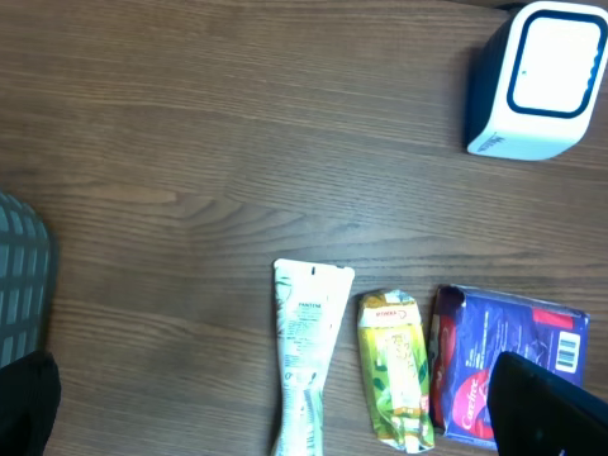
> Tell me whether the purple packet seen at <489, 323> is left or right of the end effector. Tell me briefly.
It's right for the purple packet seen at <489, 323>.
> What's the forward offset of the yellow-green packet seen at <390, 335> from the fingertips along the tool axis in millimetres? Tell me briefly.
216 mm more.
> What's the remaining forward stroke to the purple packet seen at <489, 323> in millimetres? Tell me briefly.
Roughly 210 mm.
> Left of the end effector or right of it, where's the yellow-green packet seen at <390, 335>? Tell me briefly.
right
